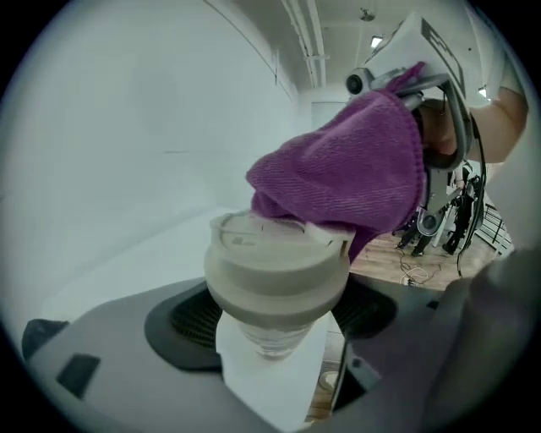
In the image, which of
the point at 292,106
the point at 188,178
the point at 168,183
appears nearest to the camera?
the point at 168,183

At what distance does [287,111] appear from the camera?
1.722 meters

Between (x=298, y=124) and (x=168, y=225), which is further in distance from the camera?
(x=298, y=124)

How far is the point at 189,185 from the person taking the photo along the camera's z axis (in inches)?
21.75

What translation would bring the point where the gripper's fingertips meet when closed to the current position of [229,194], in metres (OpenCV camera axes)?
(-0.301, -0.189, 0.743)

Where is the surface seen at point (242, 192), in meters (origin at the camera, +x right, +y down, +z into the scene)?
(-0.236, -0.177, 0.996)

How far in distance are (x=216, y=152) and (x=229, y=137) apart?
168 millimetres

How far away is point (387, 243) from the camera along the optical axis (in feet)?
4.845

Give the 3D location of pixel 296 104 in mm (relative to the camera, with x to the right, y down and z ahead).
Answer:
(508, -2280, 2128)

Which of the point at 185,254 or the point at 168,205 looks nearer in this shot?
the point at 185,254

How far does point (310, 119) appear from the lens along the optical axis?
2.357 metres

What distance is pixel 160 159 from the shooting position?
39.3 cm

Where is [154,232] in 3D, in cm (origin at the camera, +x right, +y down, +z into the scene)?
(-47.8, 7.6, 40.8)

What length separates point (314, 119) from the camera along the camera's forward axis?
2.339 meters

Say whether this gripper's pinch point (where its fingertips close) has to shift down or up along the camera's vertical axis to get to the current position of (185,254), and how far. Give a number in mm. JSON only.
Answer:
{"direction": "down", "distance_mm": 63}

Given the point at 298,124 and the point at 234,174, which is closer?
the point at 234,174

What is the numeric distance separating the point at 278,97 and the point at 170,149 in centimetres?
163.5

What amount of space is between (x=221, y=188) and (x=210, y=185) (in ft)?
0.313

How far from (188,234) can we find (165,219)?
0.162 metres

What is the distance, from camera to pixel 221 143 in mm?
699

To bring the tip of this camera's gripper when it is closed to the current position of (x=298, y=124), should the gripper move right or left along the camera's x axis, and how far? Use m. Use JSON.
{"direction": "right", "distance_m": 0.590}

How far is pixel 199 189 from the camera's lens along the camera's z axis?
0.616 meters

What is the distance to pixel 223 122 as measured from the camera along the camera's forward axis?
2.188ft

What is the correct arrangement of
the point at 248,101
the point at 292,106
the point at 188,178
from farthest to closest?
the point at 292,106
the point at 248,101
the point at 188,178

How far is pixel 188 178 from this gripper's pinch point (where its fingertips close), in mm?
638

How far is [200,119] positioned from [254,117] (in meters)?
0.598

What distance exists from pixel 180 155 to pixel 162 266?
0.478 m
